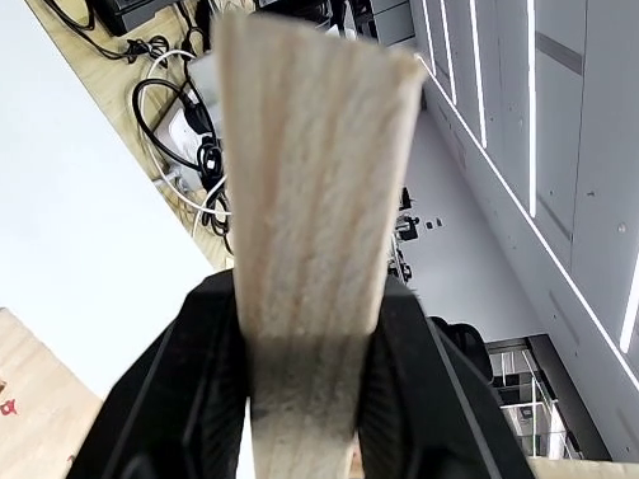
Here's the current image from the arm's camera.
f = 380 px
Taking depth into account, the spot at (78, 234) and the spot at (24, 75) are 13.6cm apart.
Seen from the camera, the spot at (169, 181) lies at a depth of 47.6cm.
In the real scene, the spot at (93, 67) and the spot at (160, 42) are separated by 16.7cm, point to point.
From the lens, the spot at (38, 28) is about 34.2cm away.
The spot at (160, 42) is at a depth of 55.1cm.
